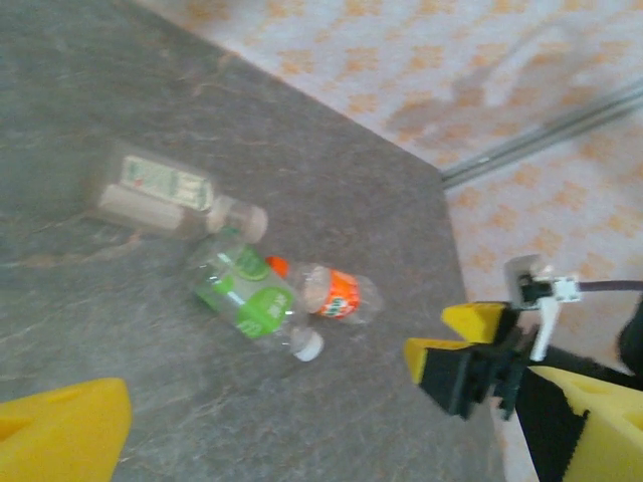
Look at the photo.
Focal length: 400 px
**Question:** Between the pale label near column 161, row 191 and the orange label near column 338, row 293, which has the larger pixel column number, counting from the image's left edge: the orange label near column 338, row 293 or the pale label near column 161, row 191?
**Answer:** The orange label

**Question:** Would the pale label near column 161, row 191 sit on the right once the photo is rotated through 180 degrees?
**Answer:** Yes

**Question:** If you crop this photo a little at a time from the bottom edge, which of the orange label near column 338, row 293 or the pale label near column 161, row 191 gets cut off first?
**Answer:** The orange label

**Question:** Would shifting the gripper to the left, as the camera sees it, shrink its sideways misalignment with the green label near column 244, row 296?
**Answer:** Yes

